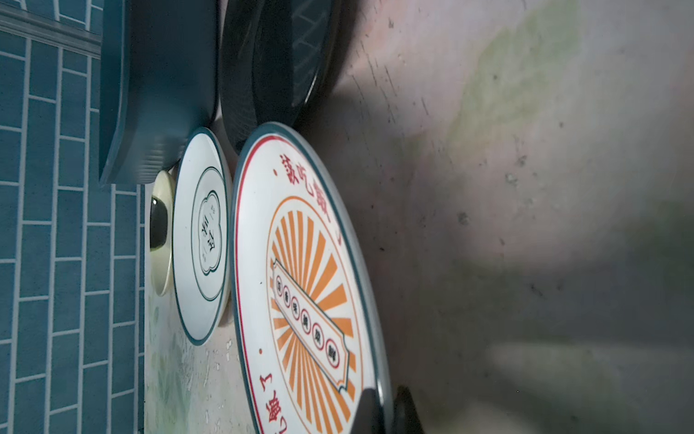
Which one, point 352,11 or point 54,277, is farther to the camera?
point 54,277

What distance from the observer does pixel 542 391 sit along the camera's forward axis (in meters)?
0.08

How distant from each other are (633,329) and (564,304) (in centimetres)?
1.5

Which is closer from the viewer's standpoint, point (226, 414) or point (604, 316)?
point (604, 316)

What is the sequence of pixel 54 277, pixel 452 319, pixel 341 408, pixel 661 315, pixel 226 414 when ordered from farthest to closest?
1. pixel 54 277
2. pixel 226 414
3. pixel 341 408
4. pixel 452 319
5. pixel 661 315

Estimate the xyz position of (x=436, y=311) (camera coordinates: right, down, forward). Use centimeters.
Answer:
(3.4, 3.3, 11.1)

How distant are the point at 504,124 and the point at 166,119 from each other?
0.29 meters

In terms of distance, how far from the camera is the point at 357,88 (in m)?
0.15

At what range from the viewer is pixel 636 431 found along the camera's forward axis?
0.213 ft

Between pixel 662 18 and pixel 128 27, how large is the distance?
32.2cm

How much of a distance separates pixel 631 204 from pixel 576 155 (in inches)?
0.68

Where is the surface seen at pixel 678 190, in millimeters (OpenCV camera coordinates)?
(75, -6, 62)

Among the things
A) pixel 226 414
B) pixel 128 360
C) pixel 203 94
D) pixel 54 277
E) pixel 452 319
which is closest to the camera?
pixel 452 319

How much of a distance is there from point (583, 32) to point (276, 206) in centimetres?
15.2

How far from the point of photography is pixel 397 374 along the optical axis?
125 millimetres

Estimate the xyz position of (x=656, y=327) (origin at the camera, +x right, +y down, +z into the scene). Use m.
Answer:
(0.072, 0.024, 0.063)

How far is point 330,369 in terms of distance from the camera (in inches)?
5.80

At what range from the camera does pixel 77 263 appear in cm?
65.9

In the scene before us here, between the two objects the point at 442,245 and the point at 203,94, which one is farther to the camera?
the point at 203,94

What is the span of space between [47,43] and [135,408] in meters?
0.69

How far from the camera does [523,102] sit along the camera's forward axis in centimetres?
9.0

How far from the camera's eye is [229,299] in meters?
0.29

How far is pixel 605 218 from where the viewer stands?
7.2 cm
